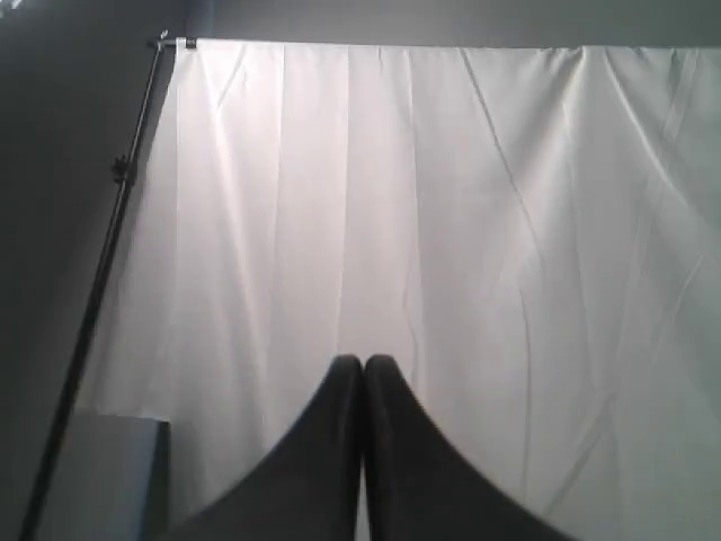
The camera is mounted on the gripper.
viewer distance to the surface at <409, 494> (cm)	6.8
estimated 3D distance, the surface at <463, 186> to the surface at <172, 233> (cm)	47.1
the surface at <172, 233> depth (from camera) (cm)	89.8
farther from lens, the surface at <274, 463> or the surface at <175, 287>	surface at <175, 287>
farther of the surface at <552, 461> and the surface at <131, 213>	surface at <131, 213>
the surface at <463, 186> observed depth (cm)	86.6
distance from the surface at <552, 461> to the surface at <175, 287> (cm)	61.2
